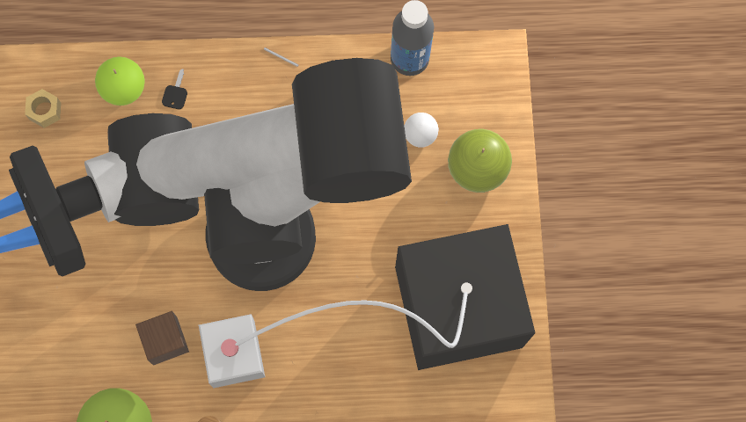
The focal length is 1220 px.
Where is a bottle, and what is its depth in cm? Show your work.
Location: (412, 39)
Opposite edges: (391, 36), (432, 39)
Size in the image = √((432 - 391)² + (39 - 36)²) = 41 px
Physical size ≈ 4.8 cm
Distance = focal length × physical size / size in the image = 1220 × 4.8 / 41 = 142.8 cm
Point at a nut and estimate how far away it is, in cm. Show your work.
Location: (39, 99)
Opposite edges: (27, 116), (58, 100)
Size in the image = √((58 - 27)² + (116 - 100)²) = 35 px
Physical size ≈ 4.3 cm
Distance = focal length × physical size / size in the image = 1220 × 4.3 / 35 = 149.9 cm
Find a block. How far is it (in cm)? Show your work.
Location: (162, 338)
Opposite edges: (154, 318), (170, 359)
Size in the image = √((170 - 154)² + (359 - 318)²) = 44 px
Physical size ≈ 5.1 cm
Distance = focal length × physical size / size in the image = 1220 × 5.1 / 44 = 141.4 cm
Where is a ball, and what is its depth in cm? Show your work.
Location: (420, 129)
Opposite edges: (421, 112), (421, 147)
Size in the image = 147 - 112 = 35 px
Physical size ≈ 4.2 cm
Distance = focal length × physical size / size in the image = 1220 × 4.2 / 35 = 146.4 cm
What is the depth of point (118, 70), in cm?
148.0
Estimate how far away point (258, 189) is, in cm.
123.2
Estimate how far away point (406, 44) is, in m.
1.449
